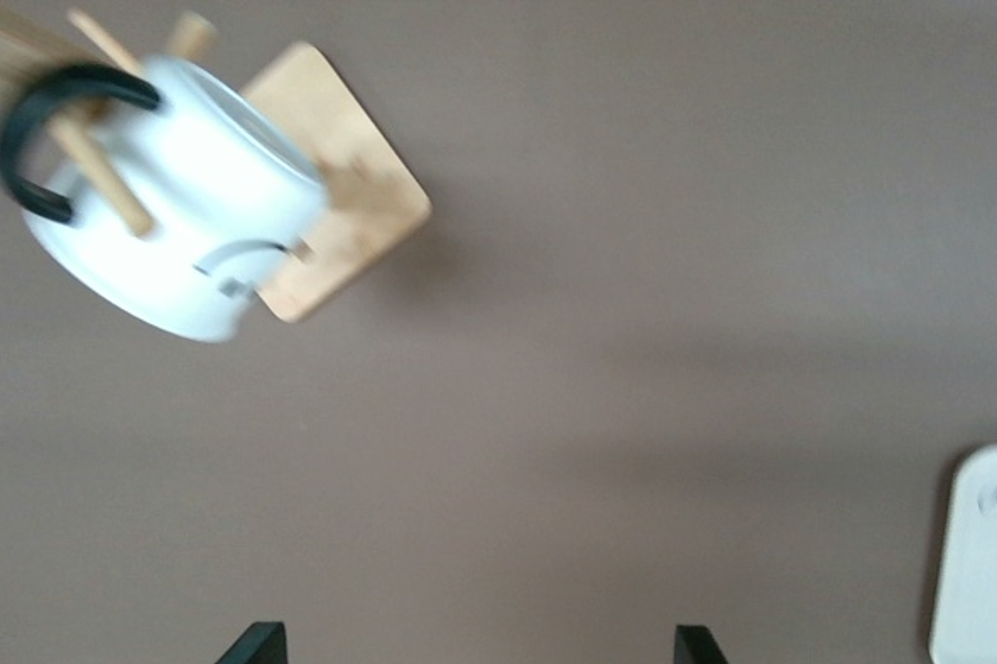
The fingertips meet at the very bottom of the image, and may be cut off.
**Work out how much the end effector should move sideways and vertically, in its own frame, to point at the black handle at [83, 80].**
143 millimeters to the left, 172 millimeters up

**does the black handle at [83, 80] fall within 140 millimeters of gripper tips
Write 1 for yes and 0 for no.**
0

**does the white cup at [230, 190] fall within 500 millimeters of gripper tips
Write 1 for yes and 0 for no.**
1

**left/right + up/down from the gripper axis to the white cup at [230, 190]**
108 millimeters to the left, 143 millimeters up

